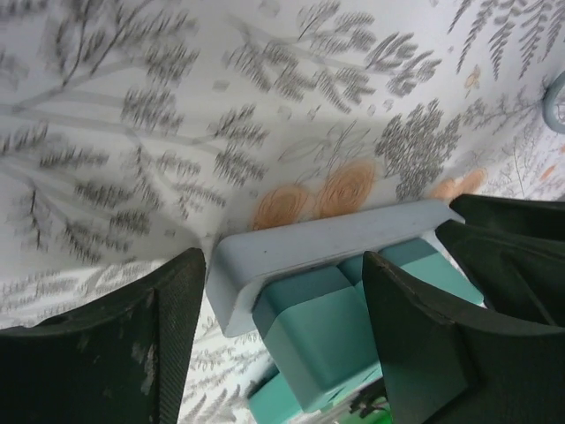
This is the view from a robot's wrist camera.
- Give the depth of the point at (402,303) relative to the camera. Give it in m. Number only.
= 0.10
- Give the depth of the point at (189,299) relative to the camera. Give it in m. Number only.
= 0.13
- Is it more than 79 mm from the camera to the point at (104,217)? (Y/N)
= Y
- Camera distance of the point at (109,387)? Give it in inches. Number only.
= 3
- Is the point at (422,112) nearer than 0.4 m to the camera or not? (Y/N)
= Y
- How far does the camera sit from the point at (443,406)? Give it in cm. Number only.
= 7
